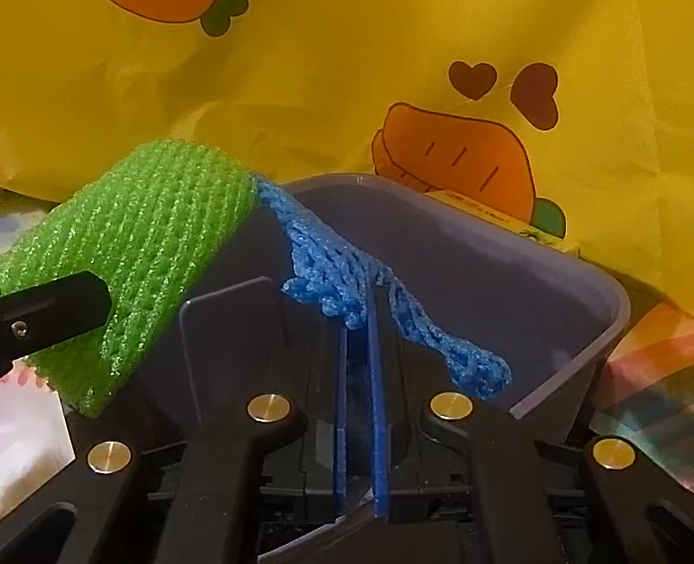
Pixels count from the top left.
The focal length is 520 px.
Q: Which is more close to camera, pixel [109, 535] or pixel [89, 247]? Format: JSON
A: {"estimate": "pixel [109, 535]"}
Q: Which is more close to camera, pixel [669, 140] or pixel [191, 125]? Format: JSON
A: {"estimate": "pixel [669, 140]"}
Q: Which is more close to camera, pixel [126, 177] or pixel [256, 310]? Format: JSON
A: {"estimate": "pixel [126, 177]"}
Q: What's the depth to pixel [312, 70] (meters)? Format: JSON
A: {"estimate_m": 0.503}
